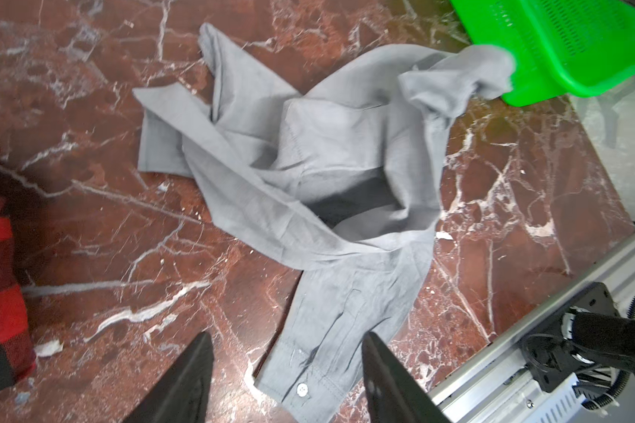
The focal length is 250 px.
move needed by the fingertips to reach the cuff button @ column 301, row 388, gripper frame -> right 0.7 in, then down 8.4 in, then forward 4.1 in
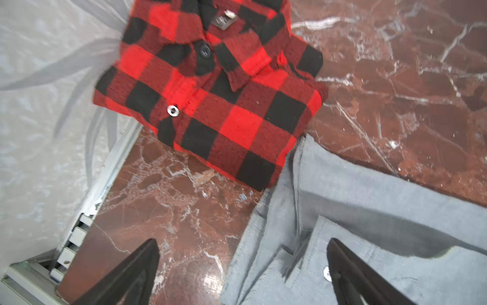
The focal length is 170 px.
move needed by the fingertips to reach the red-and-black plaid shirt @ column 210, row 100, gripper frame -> left 1.4 in, then up 1.8 in, then forward 5.8 in
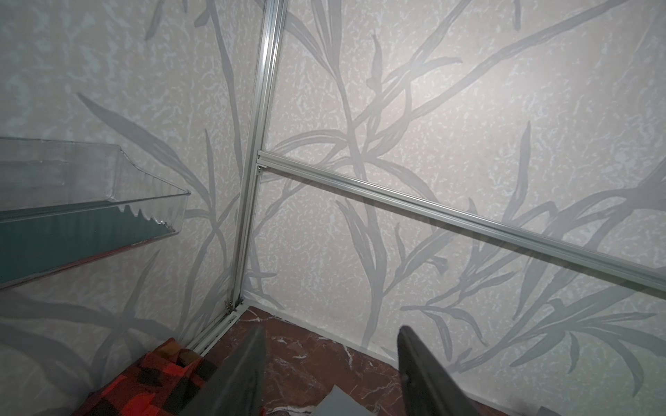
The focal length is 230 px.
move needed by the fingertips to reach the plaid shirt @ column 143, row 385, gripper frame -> left 10.7 in, then down 11.1 in, then forward 5.4 in
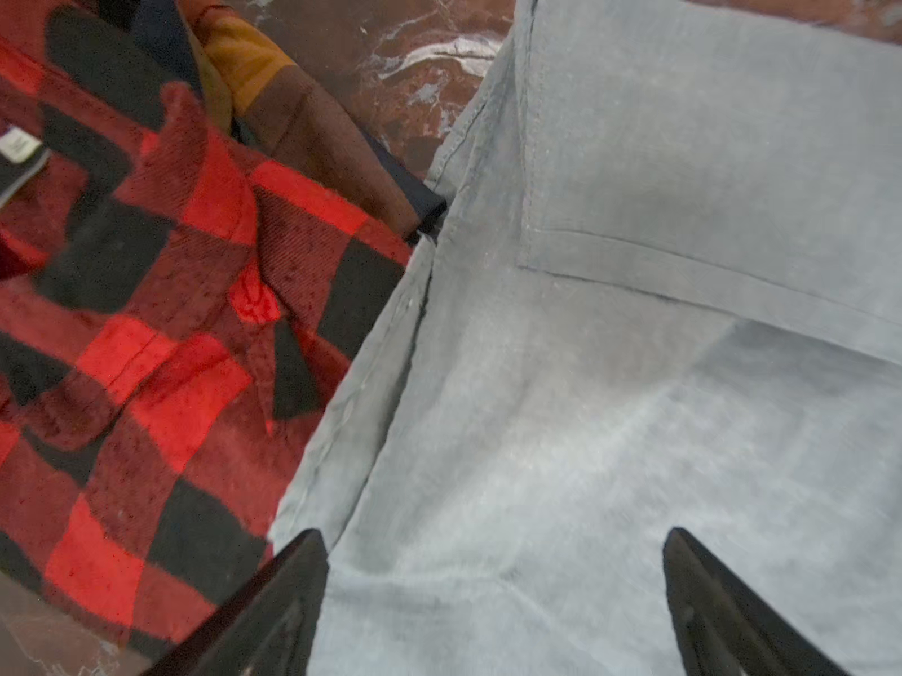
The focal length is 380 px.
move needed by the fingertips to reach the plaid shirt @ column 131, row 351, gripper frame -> left 4.8 in, then up 1.0 in, then forward 2.1 in
